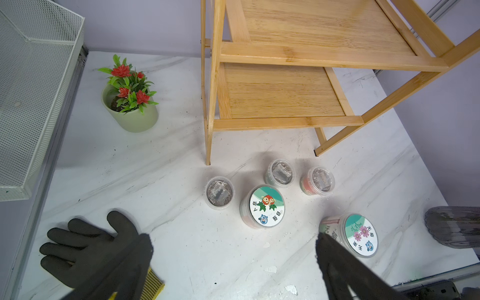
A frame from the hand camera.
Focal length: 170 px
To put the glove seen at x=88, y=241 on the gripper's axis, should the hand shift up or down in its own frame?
It's down in the gripper's frame.

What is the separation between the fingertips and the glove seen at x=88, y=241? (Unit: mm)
Looks like 392 mm.

